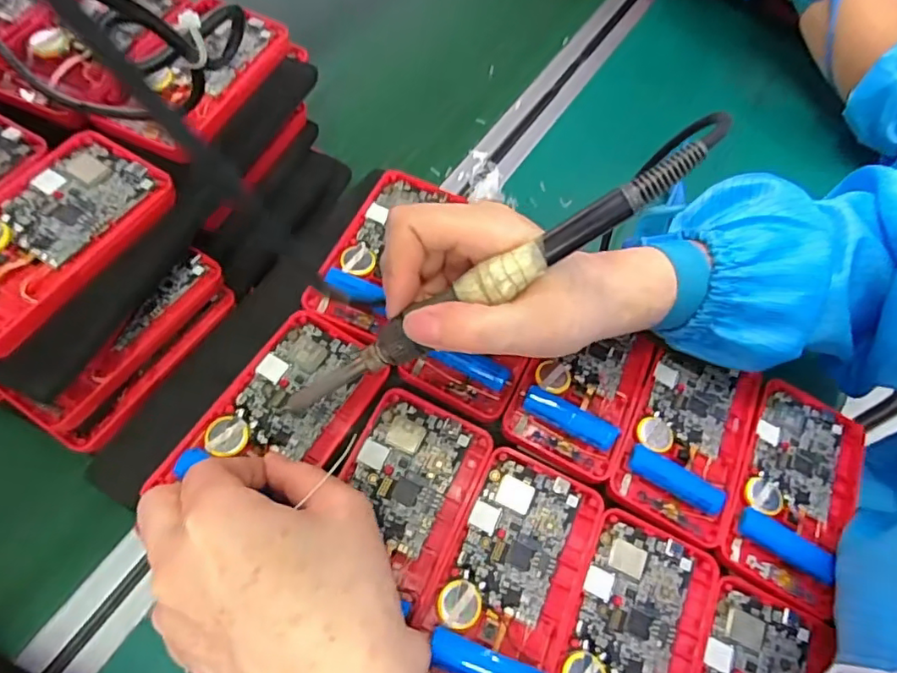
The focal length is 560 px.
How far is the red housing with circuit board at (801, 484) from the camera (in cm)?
30.6
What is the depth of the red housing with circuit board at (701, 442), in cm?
31.0
